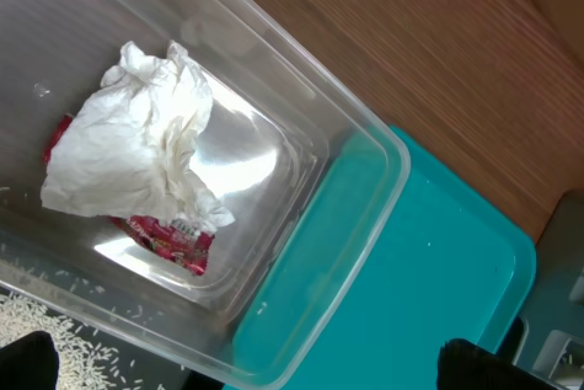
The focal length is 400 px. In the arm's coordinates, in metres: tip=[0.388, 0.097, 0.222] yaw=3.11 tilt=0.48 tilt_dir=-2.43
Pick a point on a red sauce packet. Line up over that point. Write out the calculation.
Red sauce packet: at (167, 236)
Where the gripper would land: (151, 227)
Error right in the image ≈ 0.011 m
Error up in the image ≈ -0.008 m
Image right, in the arm's axes = (cos(yaw), sin(yaw)) = (cos(3.11), sin(3.11)) = (-1.000, 0.032)
Image up, in the arm's axes = (-sin(yaw), cos(yaw)) = (-0.032, -1.000)
Move = error right * image right + error up * image up = 0.011 * (-1.000, 0.032) + (-0.008) * (-0.032, -1.000) = (-0.011, 0.008) m
Goal = tip + move = (0.388, 0.097) + (-0.011, 0.008) = (0.377, 0.105) m
Distance to move = sqrt((-0.011)^2 + 0.008^2) = 0.014 m
Lined up already (within 0.02 m)? 0.014 < 0.02, so yes
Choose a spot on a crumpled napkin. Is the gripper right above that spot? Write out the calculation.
Crumpled napkin: at (144, 131)
Where the gripper would land: (151, 227)
Error right in the image ≈ -0.002 m
Error up in the image ≈ 0.063 m
Image right, in the arm's axes = (cos(yaw), sin(yaw)) = (cos(3.11), sin(3.11)) = (-1.000, 0.032)
Image up, in the arm's axes = (-sin(yaw), cos(yaw)) = (-0.032, -1.000)
Move = error right * image right + error up * image up = -0.002 * (-1.000, 0.032) + 0.063 * (-0.032, -1.000) = (0.000, -0.063) m
Goal = tip + move = (0.388, 0.097) + (0.000, -0.063) = (0.388, 0.034) m
Distance to move = sqrt(0.000^2 + (-0.063)^2) = 0.063 m
Lined up (within 0.02 m)? 0.063 >= 0.02, so no
